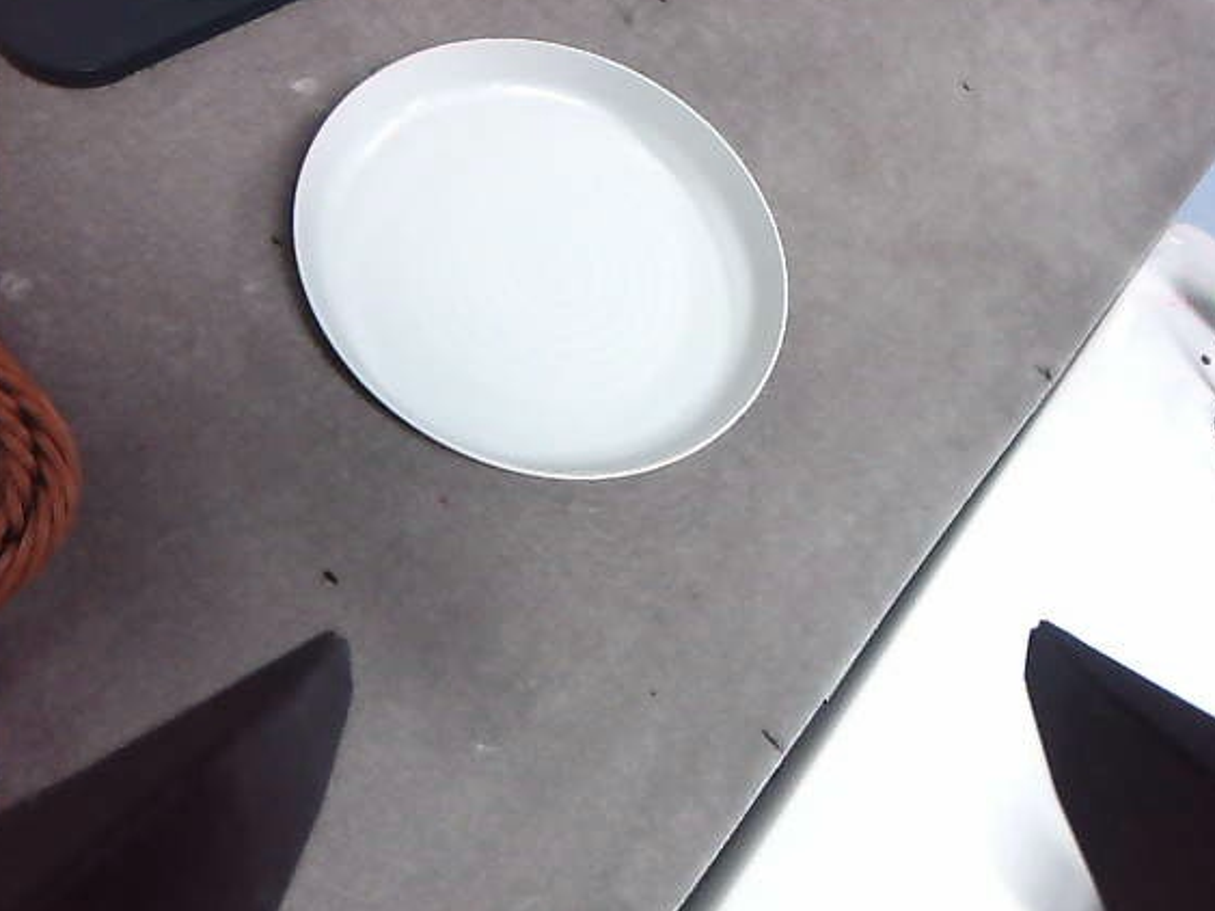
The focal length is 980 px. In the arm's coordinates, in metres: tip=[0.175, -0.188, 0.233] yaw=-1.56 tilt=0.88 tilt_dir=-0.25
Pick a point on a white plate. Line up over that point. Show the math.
White plate: at (540, 255)
Where the gripper would land: (493, 820)
Gap right in the picture ~ -0.003 m
Gap up in the picture ~ 0.203 m
Picture right, in the arm's axes = (cos(yaw), sin(yaw)) = (cos(-1.56), sin(-1.56)) = (0.011, -1.000)
Picture up, in the arm's axes = (-sin(yaw), cos(yaw)) = (1.000, 0.011)
Move = gap right * picture right + gap up * picture up = -0.003 * (0.011, -1.000) + 0.203 * (1.000, 0.011) = (0.203, 0.005) m
Target = tip + move = (0.175, -0.188) + (0.203, 0.005) = (0.378, -0.183) m
Length of the move = sqrt(0.203**2 + 0.005**2) = 0.203 m
Lined up before moving (within 0.02 m)? 0.203 >= 0.02, so no
